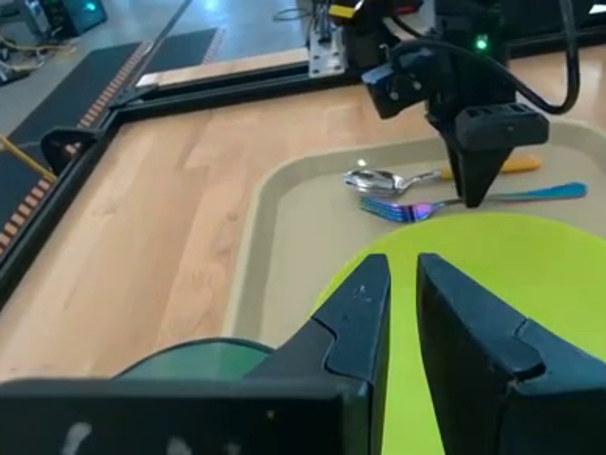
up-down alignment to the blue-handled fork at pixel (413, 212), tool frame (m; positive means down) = 0.119
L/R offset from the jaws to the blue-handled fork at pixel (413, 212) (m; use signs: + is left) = -0.040
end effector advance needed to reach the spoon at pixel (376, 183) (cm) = 38.8
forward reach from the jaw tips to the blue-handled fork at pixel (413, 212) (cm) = 34.0
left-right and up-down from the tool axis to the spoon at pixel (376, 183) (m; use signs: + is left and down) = -0.007, 0.106
